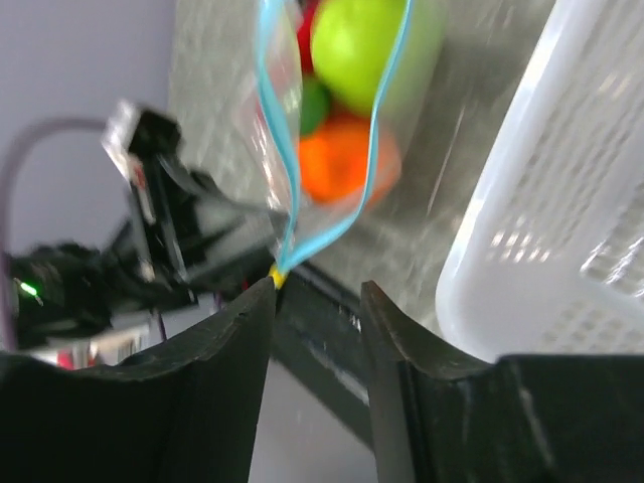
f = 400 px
> Range to the surface at (x=379, y=245)?
[1] 36.7 centimetres [2] 76.8 centimetres [3] 53.1 centimetres [4] 25.4 centimetres
1
> If you measured from the camera, how much farther would the surface at (x=2, y=279) be than the surface at (x=516, y=450)?
[1] 30.8 centimetres [2] 21.0 centimetres
2
> At what distance from the camera does the surface at (x=367, y=141) appear?
[1] 27.3 centimetres [2] 71.9 centimetres [3] 44.3 centimetres
1
> How far does the surface at (x=484, y=252) lie from the point of view of this shot?
[1] 10.3 centimetres [2] 19.9 centimetres
2
> Tell me if the surface at (x=89, y=163) is nearer to the camera than 100 centimetres.
[1] Yes [2] No
1
